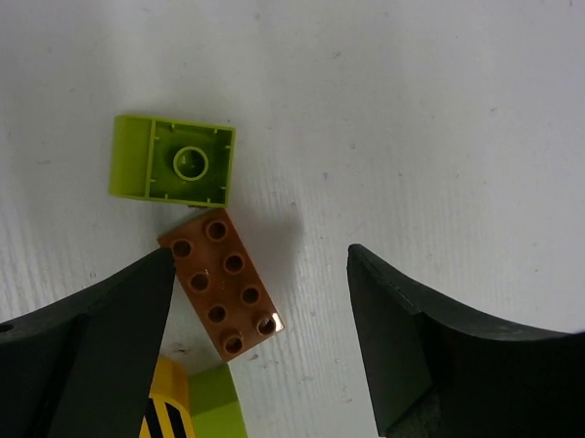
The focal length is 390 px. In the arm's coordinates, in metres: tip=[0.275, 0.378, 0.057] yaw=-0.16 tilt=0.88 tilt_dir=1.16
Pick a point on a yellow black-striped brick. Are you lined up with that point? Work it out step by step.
Yellow black-striped brick: at (163, 410)
Where the gripper would land if it went straight down: (249, 249)
Offset right in the picture ≈ -0.038 m
Offset up in the picture ≈ -0.056 m
Picture right, in the arm's axes = (cos(yaw), sin(yaw)) = (cos(-0.16), sin(-0.16)) = (0.987, -0.159)
Picture up, in the arm's axes = (-sin(yaw), cos(yaw)) = (0.159, 0.987)
Move = offset right × picture right + offset up × picture up = -0.038 × (0.987, -0.159) + (-0.056) × (0.159, 0.987) = (-0.046, -0.049) m
Target = tip + move = (0.275, 0.378) + (-0.046, -0.049) = (0.229, 0.329) m
Length of the move = √((-0.046)² + (-0.049)²) = 0.067 m
Lined up (within 0.02 m)? 0.067 ≥ 0.02, so no
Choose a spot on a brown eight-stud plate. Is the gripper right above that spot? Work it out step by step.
Brown eight-stud plate: at (221, 284)
Where the gripper would land if it went straight down: (249, 249)
Offset right in the picture ≈ -0.013 m
Offset up in the picture ≈ -0.014 m
Picture right, in the arm's axes = (cos(yaw), sin(yaw)) = (cos(-0.16), sin(-0.16)) = (0.987, -0.159)
Picture up, in the arm's axes = (-sin(yaw), cos(yaw)) = (0.159, 0.987)
Move = offset right × picture right + offset up × picture up = -0.013 × (0.987, -0.159) + (-0.014) × (0.159, 0.987) = (-0.015, -0.012) m
Target = tip + move = (0.275, 0.378) + (-0.015, -0.012) = (0.260, 0.366) m
Length of the move = √((-0.015)² + (-0.012)²) = 0.019 m
Lined up (within 0.02 m)? 0.019 < 0.02, so yes
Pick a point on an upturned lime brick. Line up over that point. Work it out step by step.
Upturned lime brick: at (174, 157)
Where the gripper would land if it went straight down: (249, 249)
Offset right in the picture ≈ -0.032 m
Offset up in the picture ≈ 0.038 m
Picture right, in the arm's axes = (cos(yaw), sin(yaw)) = (cos(-0.16), sin(-0.16)) = (0.987, -0.159)
Picture up, in the arm's axes = (-sin(yaw), cos(yaw)) = (0.159, 0.987)
Move = offset right × picture right + offset up × picture up = -0.032 × (0.987, -0.159) + 0.038 × (0.159, 0.987) = (-0.026, 0.043) m
Target = tip + move = (0.275, 0.378) + (-0.026, 0.043) = (0.249, 0.421) m
Length of the move = √((-0.026)² + 0.043²) = 0.050 m
Already lined up (within 0.02 m)? 0.050 ≥ 0.02, so no
